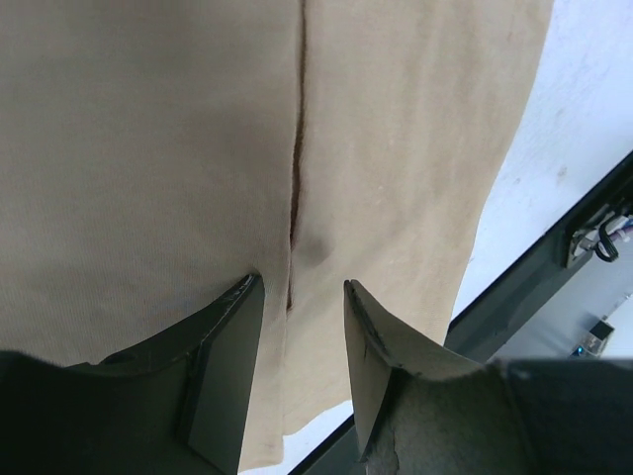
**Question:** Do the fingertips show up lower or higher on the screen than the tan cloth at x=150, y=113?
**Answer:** Lower

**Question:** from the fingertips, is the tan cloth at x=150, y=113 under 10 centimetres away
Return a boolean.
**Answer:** True

